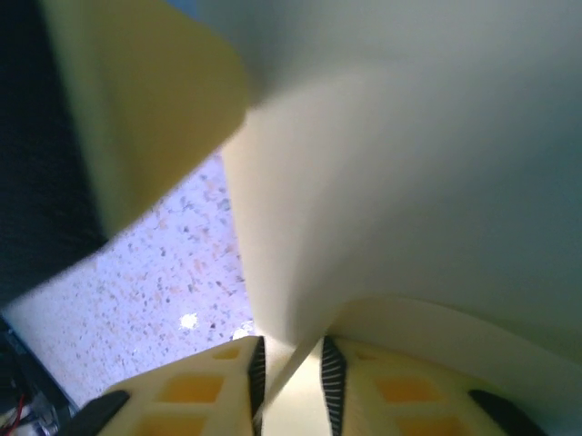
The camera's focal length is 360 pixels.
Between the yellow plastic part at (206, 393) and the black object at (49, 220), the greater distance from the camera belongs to the yellow plastic part.
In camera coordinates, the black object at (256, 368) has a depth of 7.6 centimeters.
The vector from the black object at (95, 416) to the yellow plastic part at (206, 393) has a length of 1.9 centimeters.
